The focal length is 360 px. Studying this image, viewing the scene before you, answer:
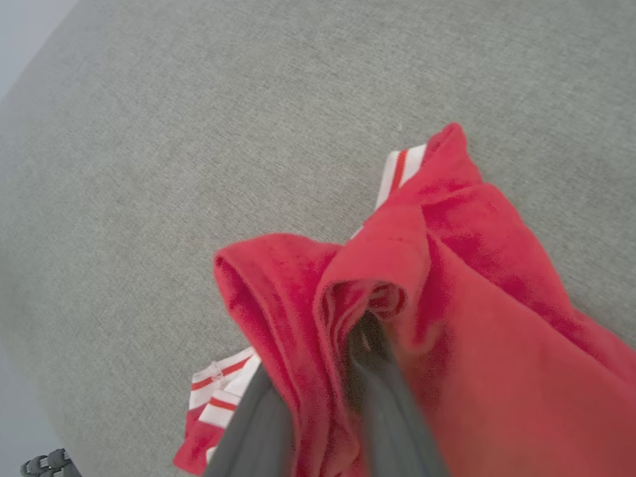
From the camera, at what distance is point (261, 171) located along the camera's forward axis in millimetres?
205

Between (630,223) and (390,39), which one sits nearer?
(630,223)

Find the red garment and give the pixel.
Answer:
[500,330]

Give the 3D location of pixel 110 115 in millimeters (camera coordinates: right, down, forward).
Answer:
(-153, -90, 267)

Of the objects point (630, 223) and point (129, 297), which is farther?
point (129, 297)

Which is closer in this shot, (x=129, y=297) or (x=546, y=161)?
(x=546, y=161)

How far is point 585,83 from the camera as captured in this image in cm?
17.0

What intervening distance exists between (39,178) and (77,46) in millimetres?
134

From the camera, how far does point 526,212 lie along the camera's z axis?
0.512ft

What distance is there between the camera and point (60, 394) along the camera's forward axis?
228 mm

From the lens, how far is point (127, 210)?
23.4cm

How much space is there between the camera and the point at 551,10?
19.0cm

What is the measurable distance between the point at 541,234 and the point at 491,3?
5.59 inches

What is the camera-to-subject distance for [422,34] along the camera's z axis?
0.205 metres

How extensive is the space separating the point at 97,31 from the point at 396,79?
0.284 meters

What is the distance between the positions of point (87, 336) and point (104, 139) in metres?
0.138

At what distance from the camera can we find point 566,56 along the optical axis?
0.177 metres

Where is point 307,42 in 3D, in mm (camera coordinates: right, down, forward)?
(-7, -123, 228)
